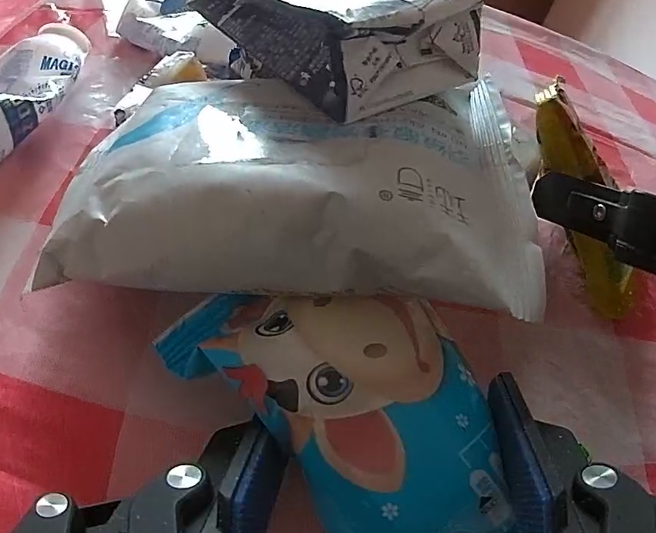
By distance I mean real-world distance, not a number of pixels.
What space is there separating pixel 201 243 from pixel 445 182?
0.057 m

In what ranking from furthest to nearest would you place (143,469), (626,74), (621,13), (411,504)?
(621,13), (626,74), (143,469), (411,504)

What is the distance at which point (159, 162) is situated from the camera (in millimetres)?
104

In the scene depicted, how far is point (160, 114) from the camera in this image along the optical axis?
0.388 ft

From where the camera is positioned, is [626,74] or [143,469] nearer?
[143,469]

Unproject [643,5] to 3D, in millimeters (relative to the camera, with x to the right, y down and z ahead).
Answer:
(753, -660, 841)

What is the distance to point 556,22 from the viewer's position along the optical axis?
1.261 metres

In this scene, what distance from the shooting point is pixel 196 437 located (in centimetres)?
11.7

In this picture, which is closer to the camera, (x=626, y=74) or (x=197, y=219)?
(x=197, y=219)

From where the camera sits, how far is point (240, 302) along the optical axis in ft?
0.361

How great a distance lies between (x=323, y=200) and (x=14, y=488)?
112 millimetres

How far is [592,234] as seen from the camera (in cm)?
13.9

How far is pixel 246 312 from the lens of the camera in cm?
10.8

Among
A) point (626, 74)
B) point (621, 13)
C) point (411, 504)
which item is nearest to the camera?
point (411, 504)

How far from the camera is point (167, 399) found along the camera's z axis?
0.122m

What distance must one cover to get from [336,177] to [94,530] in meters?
0.088

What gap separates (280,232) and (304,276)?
11 millimetres

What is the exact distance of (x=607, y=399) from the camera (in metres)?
0.145

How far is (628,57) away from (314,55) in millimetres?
1177

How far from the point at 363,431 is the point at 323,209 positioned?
0.047 metres

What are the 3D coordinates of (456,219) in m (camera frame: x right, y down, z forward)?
(0.029, -0.010, 0.102)

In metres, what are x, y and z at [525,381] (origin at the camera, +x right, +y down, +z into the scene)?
(0.065, 0.039, 0.145)

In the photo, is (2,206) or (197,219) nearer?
(197,219)
